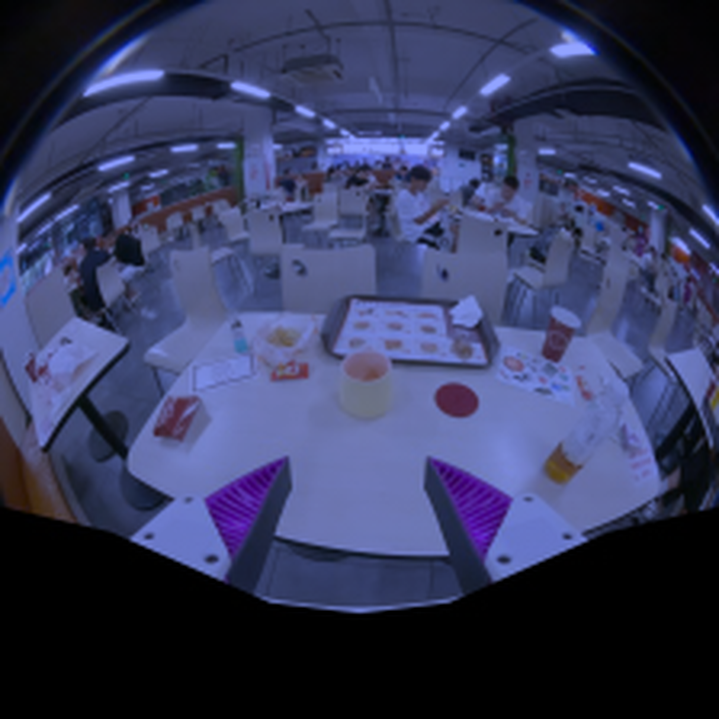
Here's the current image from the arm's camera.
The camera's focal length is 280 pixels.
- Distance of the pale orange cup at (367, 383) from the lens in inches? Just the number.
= 17.4
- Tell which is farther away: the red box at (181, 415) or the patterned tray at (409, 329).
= patterned tray
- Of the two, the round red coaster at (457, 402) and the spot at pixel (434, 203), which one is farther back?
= spot at pixel (434, 203)
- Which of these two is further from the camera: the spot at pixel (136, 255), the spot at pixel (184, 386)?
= spot at pixel (136, 255)
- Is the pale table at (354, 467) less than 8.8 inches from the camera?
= nope
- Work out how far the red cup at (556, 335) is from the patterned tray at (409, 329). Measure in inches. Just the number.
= 15.3
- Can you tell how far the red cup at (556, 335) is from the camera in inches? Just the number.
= 22.3
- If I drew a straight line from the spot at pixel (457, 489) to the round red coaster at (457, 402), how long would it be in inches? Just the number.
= 17.1
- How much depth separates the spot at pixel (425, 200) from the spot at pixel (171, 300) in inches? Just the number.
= 17.7
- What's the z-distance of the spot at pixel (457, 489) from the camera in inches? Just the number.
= 4.4
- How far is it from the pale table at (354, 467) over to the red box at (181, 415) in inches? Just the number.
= 13.4
